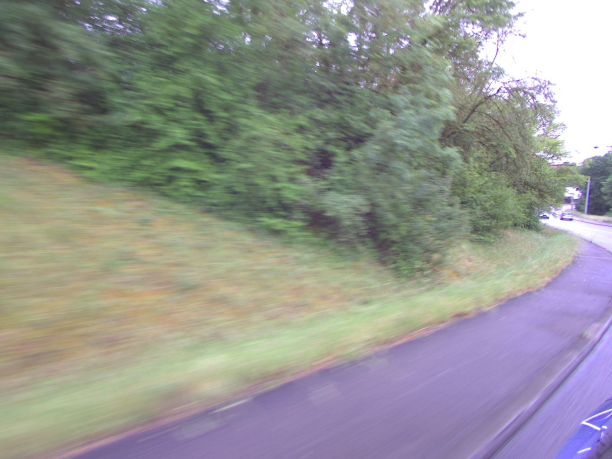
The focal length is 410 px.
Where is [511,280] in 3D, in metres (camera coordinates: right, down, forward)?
(3.88, 0.93, 8.30)

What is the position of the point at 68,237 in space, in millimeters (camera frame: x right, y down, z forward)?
(-3309, 106, 5455)

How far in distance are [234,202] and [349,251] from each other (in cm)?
255

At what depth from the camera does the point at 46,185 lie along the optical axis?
644 cm

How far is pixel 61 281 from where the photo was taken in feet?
15.2

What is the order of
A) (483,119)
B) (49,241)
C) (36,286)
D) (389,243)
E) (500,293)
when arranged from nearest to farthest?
(36,286)
(49,241)
(500,293)
(389,243)
(483,119)

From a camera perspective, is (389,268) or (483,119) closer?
(389,268)

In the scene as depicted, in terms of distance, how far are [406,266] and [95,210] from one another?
6239mm

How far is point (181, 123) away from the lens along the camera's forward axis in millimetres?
8039

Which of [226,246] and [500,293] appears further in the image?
[500,293]

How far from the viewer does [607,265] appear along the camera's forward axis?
13412 millimetres

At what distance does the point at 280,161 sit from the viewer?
8798mm

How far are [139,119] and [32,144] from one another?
2110 millimetres

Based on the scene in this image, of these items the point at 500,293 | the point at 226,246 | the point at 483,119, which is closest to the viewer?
the point at 226,246

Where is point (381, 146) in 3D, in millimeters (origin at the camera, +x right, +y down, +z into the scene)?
(1790, -1919, 10020)

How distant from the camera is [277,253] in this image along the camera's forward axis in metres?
7.57

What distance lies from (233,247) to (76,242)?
8.40 feet

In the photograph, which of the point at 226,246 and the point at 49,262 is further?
the point at 226,246

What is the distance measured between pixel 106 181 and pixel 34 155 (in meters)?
1.45

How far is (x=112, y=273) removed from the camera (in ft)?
17.0

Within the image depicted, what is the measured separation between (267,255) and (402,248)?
360 cm

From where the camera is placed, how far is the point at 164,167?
25.5ft

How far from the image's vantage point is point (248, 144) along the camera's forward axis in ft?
26.4
